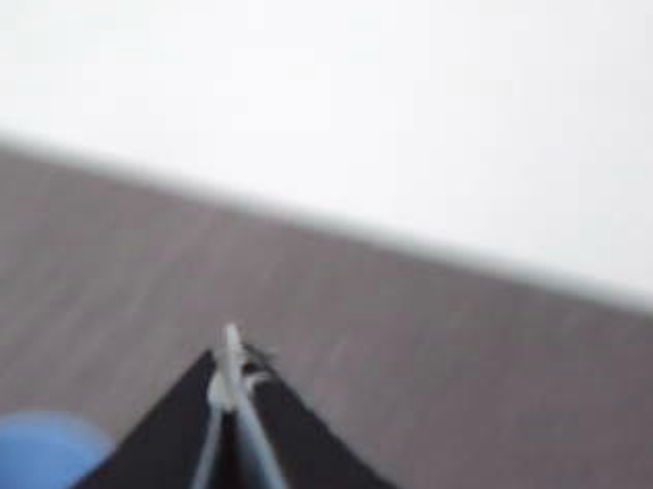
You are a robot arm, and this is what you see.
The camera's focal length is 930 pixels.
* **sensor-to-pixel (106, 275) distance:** 74.6 centimeters
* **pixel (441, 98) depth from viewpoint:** 78.2 centimeters
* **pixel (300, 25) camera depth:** 77.7 centimeters
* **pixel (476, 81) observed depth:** 76.8 centimeters
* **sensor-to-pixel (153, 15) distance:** 80.3 centimeters
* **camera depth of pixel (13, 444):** 44.2 centimeters
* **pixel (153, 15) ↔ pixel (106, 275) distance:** 23.7 centimeters
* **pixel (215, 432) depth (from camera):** 10.9 centimeters
